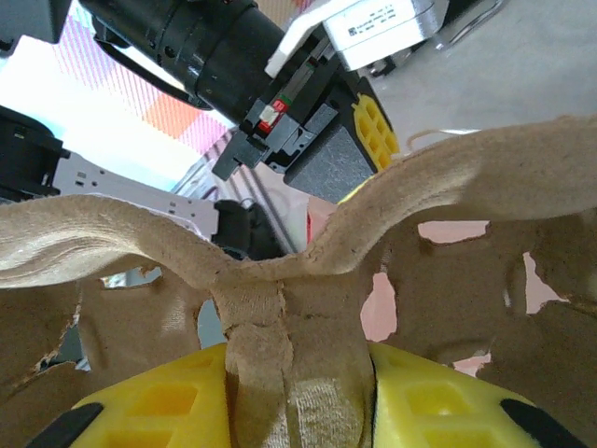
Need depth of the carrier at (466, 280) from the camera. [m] About 0.096 meters from the camera.
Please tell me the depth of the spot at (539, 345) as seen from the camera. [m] Roughly 0.098 meters from the viewpoint.
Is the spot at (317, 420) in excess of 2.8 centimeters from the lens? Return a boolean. true
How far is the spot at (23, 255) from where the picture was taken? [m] It's about 0.074 meters away.
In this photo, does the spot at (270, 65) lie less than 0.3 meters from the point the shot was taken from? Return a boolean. true
